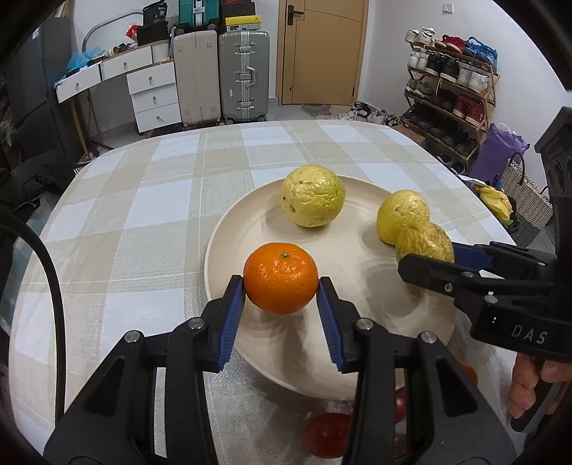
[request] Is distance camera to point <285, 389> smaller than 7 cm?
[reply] no
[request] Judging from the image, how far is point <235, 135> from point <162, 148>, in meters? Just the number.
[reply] 0.131
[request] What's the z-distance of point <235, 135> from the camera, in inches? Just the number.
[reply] 13.9
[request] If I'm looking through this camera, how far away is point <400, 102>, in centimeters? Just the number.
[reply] 161.6
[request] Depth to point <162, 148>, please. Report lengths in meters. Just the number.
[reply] 0.324
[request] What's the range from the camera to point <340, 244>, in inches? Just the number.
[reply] 7.5
